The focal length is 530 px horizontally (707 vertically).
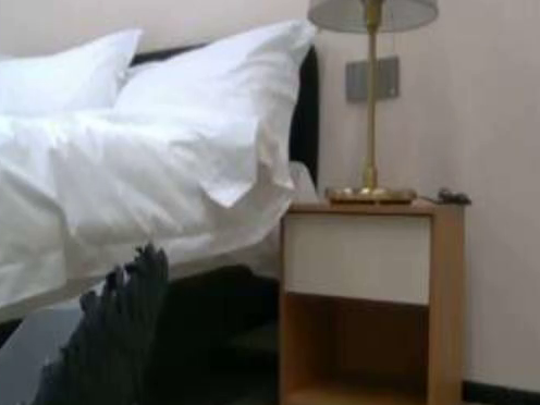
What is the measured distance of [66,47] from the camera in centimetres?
231.5

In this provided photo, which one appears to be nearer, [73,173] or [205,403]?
[73,173]

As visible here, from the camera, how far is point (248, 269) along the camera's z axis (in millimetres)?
1462

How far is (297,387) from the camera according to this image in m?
1.345

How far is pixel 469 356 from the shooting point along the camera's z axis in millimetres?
1429

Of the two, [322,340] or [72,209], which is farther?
[322,340]

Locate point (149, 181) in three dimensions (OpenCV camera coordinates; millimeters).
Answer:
(-216, -26, 1020)

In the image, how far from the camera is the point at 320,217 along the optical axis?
48.68 inches

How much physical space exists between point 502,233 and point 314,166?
0.601m

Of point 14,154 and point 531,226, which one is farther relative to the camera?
point 531,226

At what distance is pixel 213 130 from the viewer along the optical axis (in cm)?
114.4

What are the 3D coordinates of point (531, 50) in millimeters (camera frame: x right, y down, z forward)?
(699, -306, 1361)

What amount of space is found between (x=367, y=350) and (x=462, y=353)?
272 millimetres

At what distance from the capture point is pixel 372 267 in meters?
1.169

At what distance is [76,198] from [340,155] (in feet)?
3.127

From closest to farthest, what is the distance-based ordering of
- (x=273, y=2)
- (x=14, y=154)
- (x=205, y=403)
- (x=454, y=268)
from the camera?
(x=14, y=154) < (x=454, y=268) < (x=205, y=403) < (x=273, y=2)

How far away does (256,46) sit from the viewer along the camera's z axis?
63.74 inches

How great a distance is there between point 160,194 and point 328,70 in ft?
2.694

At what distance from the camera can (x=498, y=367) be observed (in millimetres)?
1383

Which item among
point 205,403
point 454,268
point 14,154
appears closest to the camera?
point 14,154

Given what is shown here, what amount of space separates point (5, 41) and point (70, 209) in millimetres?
1929

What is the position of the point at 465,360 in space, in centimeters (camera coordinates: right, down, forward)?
(56.0, 34.0, 143.2)

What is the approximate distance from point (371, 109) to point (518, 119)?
1.360ft
